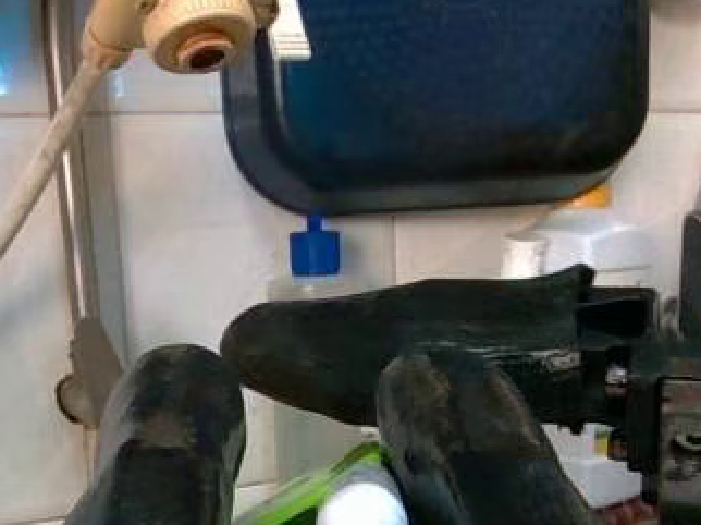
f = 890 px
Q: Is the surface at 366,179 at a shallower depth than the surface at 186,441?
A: no
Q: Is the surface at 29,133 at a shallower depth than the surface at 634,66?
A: yes
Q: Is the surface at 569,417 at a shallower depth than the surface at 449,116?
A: yes
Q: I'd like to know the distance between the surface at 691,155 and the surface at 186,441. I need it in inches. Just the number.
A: 27.4
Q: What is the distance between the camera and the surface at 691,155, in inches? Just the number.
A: 28.1
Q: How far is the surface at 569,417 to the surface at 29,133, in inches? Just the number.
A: 16.3
